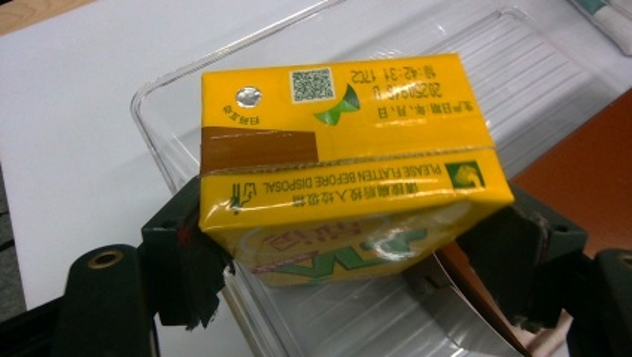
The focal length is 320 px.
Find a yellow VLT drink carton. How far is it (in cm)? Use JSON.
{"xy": [352, 174], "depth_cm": 6.4}
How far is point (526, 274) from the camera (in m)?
0.070
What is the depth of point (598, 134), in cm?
12.9
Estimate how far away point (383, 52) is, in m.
0.230
